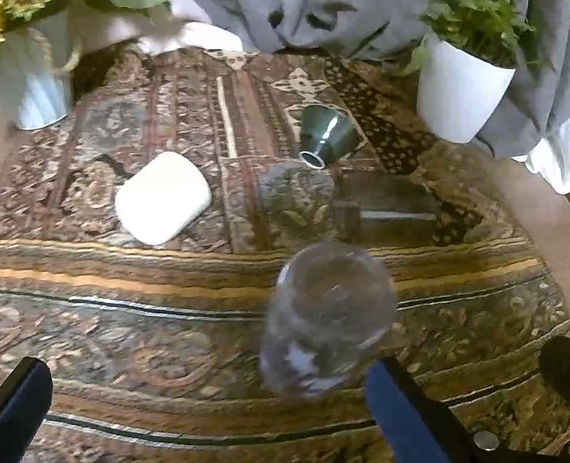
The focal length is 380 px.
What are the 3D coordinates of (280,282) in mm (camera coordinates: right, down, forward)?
(-2, 26, 198)

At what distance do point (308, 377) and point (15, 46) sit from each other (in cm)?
45.7

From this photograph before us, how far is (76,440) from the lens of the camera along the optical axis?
21.7 centimetres

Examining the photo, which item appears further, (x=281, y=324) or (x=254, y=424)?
(x=254, y=424)

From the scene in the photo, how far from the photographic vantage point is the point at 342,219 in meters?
0.381

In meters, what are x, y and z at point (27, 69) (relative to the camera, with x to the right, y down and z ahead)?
(-0.304, -0.209, 0.363)

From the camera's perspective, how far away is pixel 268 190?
0.412 m

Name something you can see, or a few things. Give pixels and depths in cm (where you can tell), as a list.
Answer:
- white cup [163,196]: 31.5 cm
- white plant pot [462,97]: 48.2 cm
- clear glass [387,209]
- clear plastic cup [322,321]
- sunflower vase [33,78]: 37.9 cm
- patterned cloth [151,327]: 29.0 cm

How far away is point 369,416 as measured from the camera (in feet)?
0.886

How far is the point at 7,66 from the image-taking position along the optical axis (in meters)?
0.345

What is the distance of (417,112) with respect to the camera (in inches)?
22.70

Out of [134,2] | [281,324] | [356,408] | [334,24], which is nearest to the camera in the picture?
[281,324]

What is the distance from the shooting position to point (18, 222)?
33.3 cm

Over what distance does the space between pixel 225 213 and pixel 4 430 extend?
0.327 metres

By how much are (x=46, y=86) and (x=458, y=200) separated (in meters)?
0.550

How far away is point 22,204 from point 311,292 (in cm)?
34.5

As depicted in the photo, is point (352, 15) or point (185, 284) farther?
point (352, 15)

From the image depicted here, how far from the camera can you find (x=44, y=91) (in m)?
0.405
